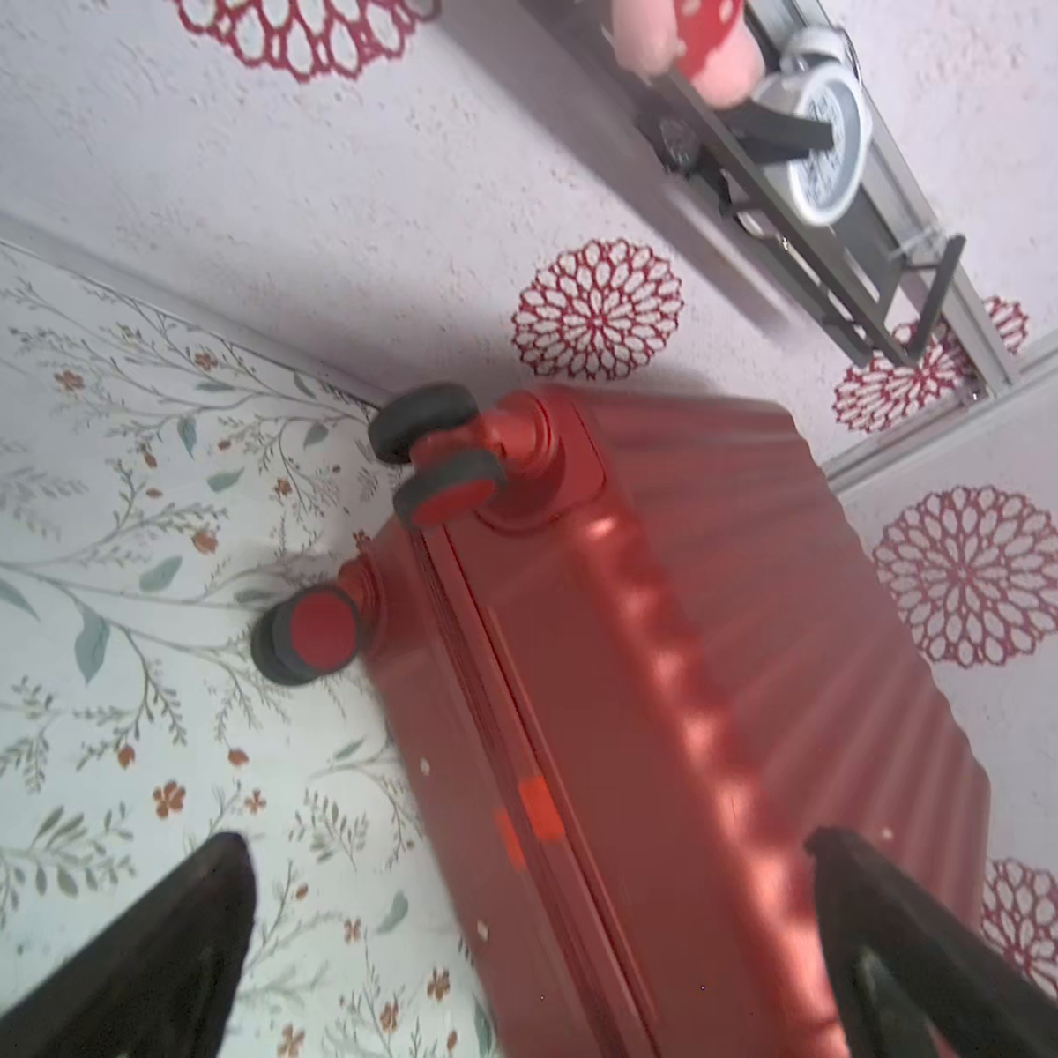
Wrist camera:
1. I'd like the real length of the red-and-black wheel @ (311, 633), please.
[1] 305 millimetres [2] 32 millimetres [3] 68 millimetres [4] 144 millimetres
3
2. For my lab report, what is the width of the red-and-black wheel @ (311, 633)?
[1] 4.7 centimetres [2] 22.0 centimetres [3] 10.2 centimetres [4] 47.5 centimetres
1
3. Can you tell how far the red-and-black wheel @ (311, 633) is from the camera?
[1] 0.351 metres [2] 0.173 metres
1
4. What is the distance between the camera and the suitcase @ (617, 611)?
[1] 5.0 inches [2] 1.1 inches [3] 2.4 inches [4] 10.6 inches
4
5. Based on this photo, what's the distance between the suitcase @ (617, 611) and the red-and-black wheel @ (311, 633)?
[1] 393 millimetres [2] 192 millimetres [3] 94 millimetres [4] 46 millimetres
2
